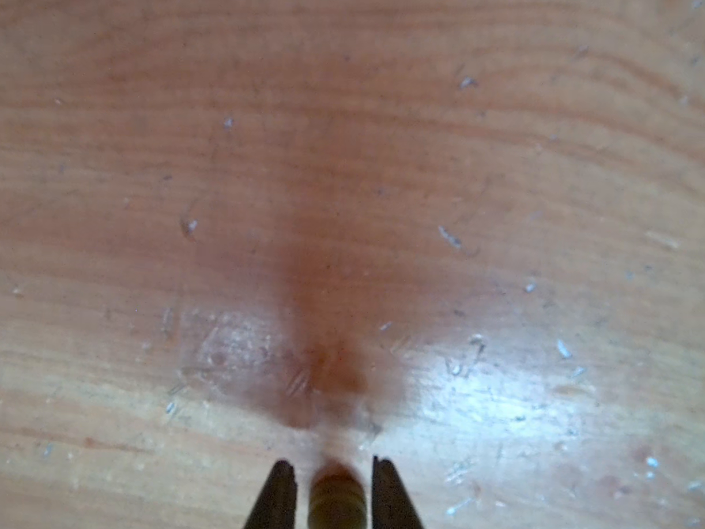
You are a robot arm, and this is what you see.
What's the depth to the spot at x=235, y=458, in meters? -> 0.111m.
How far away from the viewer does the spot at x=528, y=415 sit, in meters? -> The depth is 0.106m.
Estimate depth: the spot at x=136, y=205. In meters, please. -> Estimated at 0.090m.
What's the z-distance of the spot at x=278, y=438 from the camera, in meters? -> I'd estimate 0.109m.
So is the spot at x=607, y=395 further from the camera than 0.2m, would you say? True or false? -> False.
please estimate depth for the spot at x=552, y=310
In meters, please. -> I'd estimate 0.097m.
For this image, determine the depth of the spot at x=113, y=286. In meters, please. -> That's 0.096m.
